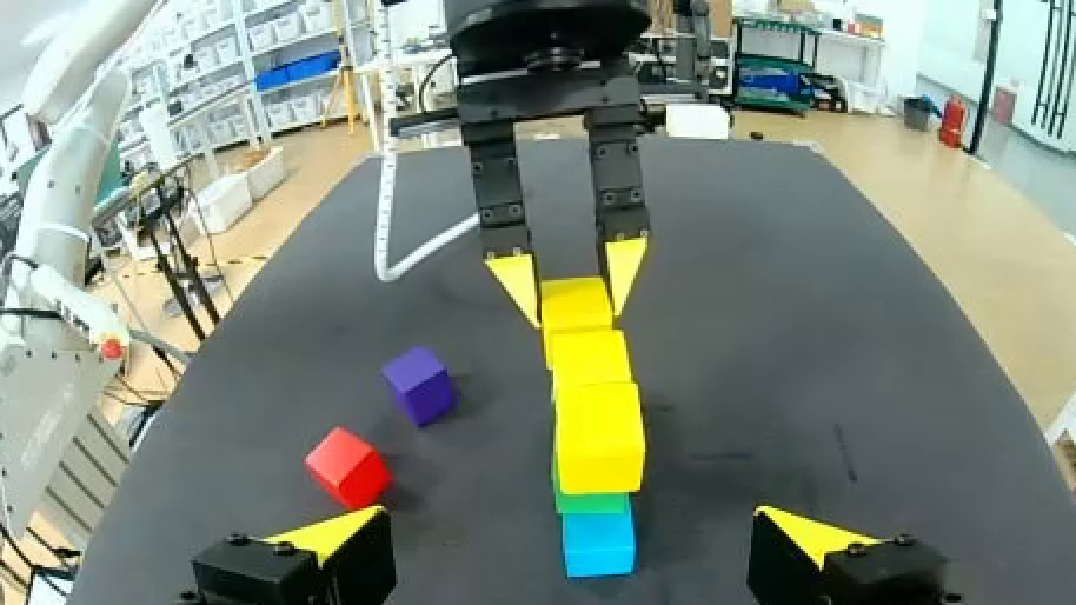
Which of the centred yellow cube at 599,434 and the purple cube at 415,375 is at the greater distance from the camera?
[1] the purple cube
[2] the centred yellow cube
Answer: [1] the purple cube
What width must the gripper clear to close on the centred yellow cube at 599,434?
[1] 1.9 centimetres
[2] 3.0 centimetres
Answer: [2] 3.0 centimetres
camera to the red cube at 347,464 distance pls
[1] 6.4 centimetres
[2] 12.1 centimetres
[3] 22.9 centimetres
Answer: [3] 22.9 centimetres
